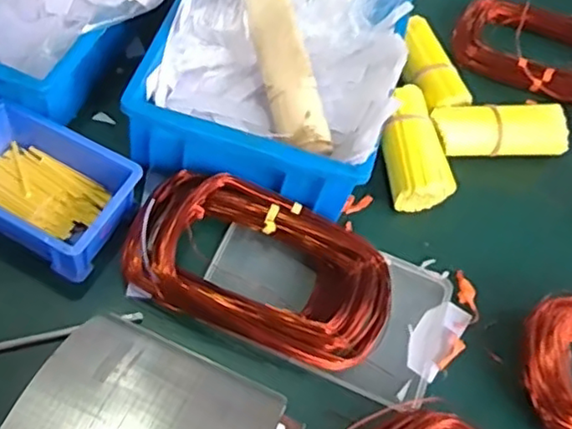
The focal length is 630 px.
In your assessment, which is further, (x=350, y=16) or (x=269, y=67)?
(x=350, y=16)

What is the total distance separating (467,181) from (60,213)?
0.36 metres

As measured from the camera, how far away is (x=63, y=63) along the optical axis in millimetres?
497

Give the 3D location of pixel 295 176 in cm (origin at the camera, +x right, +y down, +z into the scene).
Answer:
(0.5, -3.0, 50.9)

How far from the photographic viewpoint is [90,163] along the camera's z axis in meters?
0.53

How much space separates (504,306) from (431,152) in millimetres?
140

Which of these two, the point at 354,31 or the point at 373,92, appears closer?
the point at 373,92

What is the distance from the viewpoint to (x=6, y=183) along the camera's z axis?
1.636 ft

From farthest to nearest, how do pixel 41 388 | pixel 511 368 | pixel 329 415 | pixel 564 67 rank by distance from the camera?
pixel 564 67
pixel 511 368
pixel 329 415
pixel 41 388

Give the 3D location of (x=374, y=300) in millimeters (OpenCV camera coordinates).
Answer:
(63, 65, 492)

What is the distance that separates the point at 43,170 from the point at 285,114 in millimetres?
210

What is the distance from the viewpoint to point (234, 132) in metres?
0.51

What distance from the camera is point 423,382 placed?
0.49 metres

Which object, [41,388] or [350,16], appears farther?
[350,16]

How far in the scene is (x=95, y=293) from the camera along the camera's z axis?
0.49 m

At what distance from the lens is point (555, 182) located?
0.64 m

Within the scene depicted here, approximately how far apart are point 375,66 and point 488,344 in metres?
0.24

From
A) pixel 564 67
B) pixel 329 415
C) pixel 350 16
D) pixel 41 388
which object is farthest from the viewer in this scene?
pixel 564 67

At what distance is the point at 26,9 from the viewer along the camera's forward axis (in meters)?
0.54

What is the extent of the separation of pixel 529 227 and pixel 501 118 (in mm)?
101

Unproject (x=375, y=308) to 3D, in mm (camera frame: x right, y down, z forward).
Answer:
(64, 71, 490)

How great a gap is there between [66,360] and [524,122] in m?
0.49

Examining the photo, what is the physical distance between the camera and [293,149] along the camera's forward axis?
0.50 meters
